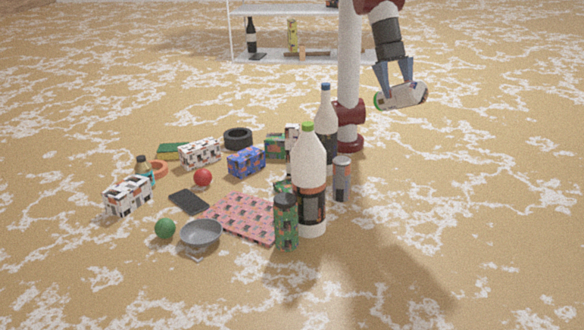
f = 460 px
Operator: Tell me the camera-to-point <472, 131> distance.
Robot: 1.76 metres
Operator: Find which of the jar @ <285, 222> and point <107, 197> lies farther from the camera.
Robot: point <107, 197>
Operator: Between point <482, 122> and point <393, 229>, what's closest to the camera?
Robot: point <393, 229>
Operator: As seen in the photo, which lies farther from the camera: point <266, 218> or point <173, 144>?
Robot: point <173, 144>
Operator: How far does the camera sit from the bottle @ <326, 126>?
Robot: 1.41 metres
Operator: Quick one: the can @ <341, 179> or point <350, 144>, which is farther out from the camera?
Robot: point <350, 144>
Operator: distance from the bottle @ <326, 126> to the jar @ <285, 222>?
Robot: 0.41 metres
